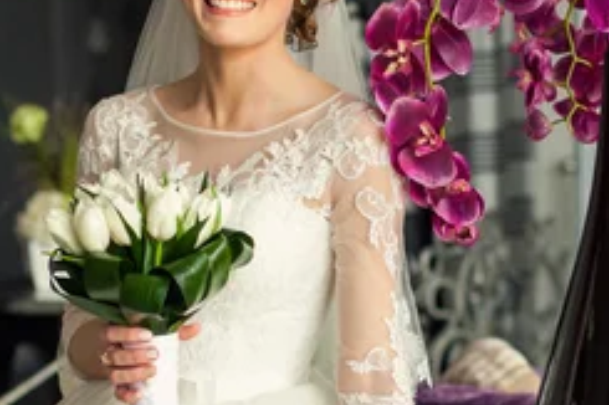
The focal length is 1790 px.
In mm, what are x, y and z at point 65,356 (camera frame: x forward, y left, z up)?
(2091, 277, -179)

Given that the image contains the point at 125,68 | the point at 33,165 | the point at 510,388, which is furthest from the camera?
the point at 125,68

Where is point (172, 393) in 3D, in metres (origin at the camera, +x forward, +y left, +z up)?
(1.79, 0.13, -0.19)

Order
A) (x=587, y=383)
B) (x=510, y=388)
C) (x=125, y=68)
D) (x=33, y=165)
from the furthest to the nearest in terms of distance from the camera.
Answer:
(x=125, y=68) > (x=33, y=165) > (x=510, y=388) > (x=587, y=383)

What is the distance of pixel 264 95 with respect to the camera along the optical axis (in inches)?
77.6

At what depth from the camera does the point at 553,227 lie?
550 cm

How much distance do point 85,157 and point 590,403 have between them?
686mm

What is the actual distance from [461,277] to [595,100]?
327 cm

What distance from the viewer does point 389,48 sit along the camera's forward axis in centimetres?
181

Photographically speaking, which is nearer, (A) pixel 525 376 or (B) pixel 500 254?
(A) pixel 525 376

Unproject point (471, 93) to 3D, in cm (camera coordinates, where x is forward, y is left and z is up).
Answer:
(512, -48, 31)

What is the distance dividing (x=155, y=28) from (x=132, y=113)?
0.27m

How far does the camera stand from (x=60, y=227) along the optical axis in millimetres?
1771

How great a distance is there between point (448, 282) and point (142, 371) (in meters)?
3.37

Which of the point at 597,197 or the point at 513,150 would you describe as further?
the point at 513,150

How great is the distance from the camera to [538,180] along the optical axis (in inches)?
215

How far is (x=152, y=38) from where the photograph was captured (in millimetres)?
2304

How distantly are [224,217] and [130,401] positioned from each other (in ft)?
0.73

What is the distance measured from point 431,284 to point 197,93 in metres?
3.03

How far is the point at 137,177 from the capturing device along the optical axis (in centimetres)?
183

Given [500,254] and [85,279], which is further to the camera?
[500,254]

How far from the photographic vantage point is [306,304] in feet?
6.39

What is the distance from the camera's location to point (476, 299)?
5.19 metres
